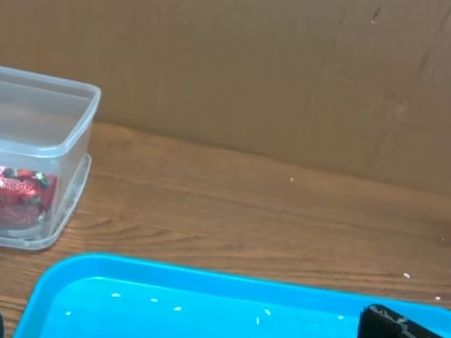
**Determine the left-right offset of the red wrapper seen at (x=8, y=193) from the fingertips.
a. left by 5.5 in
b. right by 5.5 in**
a

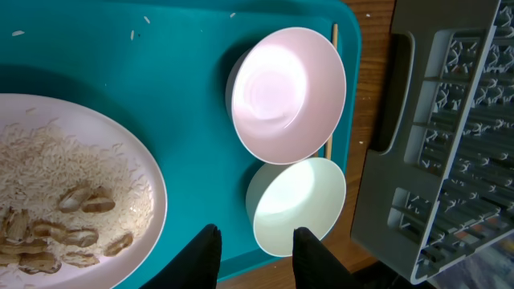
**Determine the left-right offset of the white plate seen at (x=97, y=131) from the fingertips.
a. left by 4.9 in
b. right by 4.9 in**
a

